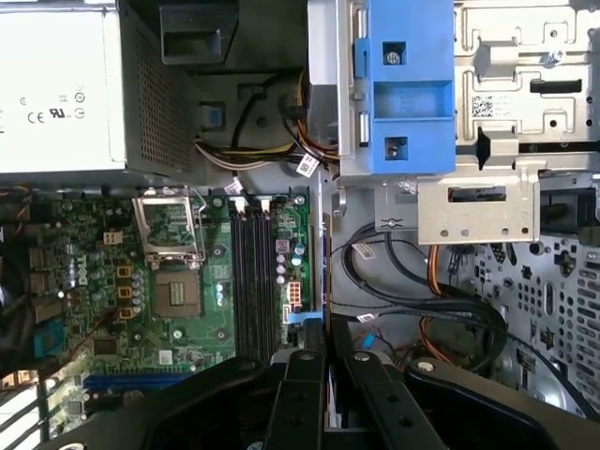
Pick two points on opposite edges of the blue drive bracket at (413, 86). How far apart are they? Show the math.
Real size ~ 4.0 cm
Edge pixels: (367, 87), (453, 86)
Size in pixels = sqrt((453 - 367)**2 + (87 - 86)**2) = 86 px
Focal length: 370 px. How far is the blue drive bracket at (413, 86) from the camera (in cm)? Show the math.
Distance from the camera = focal length * real size / size in pixels = 370 * 4.0 / 86 = 17.2 cm
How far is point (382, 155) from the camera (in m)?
0.169
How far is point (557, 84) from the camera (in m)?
0.179
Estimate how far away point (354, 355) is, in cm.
12.2
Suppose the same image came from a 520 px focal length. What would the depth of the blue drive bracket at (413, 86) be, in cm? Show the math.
Distance from the camera = focal length * real size / size in pixels = 520 * 4.0 / 86 = 24.2 cm
